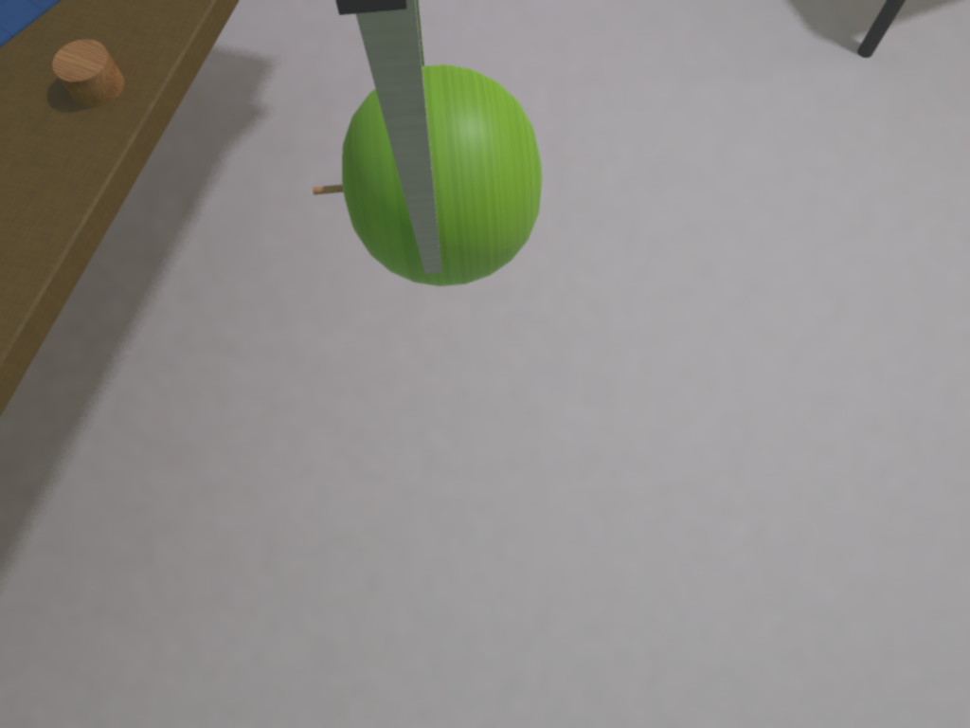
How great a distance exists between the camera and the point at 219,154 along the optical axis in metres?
1.32

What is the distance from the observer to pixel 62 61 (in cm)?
56.5

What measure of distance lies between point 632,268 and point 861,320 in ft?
1.20

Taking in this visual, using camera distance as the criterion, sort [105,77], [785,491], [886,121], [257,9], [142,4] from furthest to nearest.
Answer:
[257,9] > [886,121] > [785,491] > [142,4] > [105,77]

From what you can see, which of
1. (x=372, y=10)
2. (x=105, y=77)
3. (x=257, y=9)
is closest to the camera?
(x=372, y=10)

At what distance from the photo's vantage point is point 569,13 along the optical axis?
1430mm

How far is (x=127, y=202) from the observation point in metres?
1.28

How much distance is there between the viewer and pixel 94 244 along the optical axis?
0.56m

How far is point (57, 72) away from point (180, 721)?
2.629 ft

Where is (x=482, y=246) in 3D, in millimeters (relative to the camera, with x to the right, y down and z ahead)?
(-1, -35, 224)

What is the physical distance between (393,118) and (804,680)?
1.05 m

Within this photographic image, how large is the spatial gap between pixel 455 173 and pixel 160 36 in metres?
0.52

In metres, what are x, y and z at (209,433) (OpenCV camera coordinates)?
(-0.411, 0.104, 1.123)

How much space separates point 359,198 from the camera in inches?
8.71

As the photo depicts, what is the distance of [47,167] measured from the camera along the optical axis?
562 millimetres

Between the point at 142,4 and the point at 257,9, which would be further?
the point at 257,9

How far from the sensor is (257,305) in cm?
120.3

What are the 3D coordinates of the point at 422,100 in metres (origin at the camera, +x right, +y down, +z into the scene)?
(-0.013, -0.052, 0.150)

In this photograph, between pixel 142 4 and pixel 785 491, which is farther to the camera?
pixel 785 491

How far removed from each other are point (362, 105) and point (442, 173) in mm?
39

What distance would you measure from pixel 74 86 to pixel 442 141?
0.48 m

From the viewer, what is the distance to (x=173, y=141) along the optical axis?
132.7 cm

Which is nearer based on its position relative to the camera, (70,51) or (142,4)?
(70,51)
